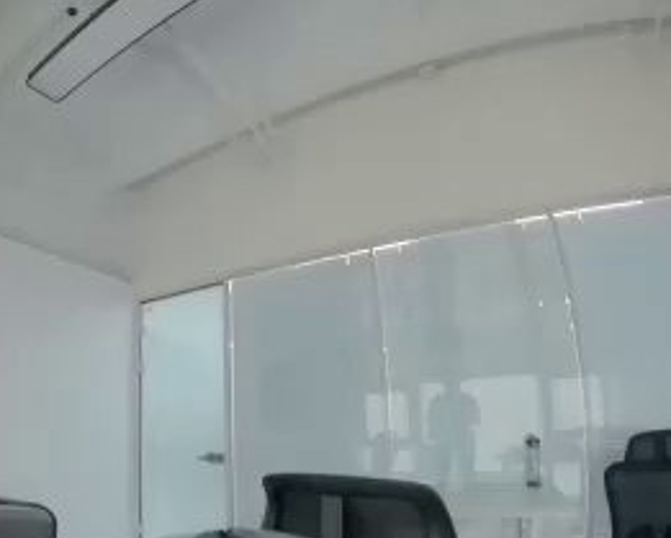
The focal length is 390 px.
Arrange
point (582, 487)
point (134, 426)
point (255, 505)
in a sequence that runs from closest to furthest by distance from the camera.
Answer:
1. point (582, 487)
2. point (255, 505)
3. point (134, 426)

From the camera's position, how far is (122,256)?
3.158m

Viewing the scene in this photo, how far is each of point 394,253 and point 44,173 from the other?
272.3 centimetres

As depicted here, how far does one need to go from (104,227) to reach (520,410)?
3402 mm

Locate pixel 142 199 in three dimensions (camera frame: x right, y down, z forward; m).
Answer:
(-1.820, -0.729, 3.477)

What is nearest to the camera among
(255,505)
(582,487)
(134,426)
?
(582,487)

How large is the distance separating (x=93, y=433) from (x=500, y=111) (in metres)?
3.674

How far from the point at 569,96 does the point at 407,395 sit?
2185 millimetres

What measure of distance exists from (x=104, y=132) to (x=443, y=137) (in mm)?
2372

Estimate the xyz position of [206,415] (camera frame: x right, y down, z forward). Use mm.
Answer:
(-918, 1061, 2571)

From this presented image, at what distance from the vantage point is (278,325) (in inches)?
103.01

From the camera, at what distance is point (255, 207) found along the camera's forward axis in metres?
2.970

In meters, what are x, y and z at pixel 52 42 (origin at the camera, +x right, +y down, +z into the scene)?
(-1.500, -1.379, 1.749)

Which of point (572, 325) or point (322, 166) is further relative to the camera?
point (322, 166)

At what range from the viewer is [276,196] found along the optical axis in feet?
9.624

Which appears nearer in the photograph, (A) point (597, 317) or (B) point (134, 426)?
(A) point (597, 317)

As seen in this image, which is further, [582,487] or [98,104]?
[98,104]

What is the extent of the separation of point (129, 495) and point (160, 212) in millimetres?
2519

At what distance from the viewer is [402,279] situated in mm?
2448

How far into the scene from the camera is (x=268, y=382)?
250.3 cm

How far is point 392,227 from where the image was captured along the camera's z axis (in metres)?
2.564

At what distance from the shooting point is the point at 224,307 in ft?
9.223

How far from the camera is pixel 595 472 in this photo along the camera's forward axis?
69.12 inches
